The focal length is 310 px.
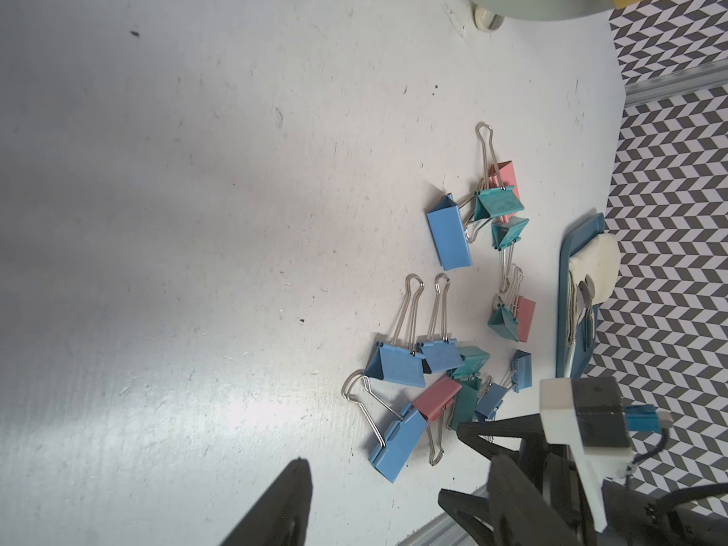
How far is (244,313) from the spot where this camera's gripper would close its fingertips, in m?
0.102

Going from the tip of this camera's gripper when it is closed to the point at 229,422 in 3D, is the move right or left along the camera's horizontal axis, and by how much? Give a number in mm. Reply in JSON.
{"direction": "left", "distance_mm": 76}

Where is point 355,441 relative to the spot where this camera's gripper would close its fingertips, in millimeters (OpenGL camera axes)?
(-12, -61, -127)

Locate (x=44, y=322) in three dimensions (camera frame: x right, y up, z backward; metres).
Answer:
(-0.113, -0.017, -0.116)

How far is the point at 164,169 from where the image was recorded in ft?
0.442

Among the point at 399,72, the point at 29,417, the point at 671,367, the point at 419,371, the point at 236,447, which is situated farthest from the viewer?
the point at 671,367

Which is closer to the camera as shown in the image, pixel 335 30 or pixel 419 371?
pixel 335 30

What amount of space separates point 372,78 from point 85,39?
13.8 centimetres

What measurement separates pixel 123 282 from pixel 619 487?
319mm

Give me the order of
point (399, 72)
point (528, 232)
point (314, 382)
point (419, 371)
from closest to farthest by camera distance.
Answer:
point (314, 382) → point (399, 72) → point (419, 371) → point (528, 232)

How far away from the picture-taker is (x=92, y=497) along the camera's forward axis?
0.414 feet

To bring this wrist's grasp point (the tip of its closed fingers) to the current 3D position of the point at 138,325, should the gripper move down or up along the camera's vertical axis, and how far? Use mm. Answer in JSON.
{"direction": "up", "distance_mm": 35}

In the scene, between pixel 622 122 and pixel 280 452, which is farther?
pixel 622 122

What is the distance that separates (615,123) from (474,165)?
0.581m

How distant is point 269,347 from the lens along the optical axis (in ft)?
0.559

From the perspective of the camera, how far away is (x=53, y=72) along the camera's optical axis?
0.373 feet

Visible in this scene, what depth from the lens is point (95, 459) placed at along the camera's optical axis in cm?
12.6

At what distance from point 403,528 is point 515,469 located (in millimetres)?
261

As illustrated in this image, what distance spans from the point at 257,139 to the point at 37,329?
11.1cm

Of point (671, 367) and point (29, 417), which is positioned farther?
point (671, 367)

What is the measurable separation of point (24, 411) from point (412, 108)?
0.818ft

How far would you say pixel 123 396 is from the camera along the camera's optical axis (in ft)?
0.429

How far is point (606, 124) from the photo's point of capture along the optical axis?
586 mm

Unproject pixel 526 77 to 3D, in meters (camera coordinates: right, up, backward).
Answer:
(0.183, 0.205, -0.343)

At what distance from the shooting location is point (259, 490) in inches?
6.81

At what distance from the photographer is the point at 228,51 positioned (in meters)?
0.147

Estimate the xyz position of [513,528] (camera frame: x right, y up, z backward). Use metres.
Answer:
(0.034, -0.055, -0.064)
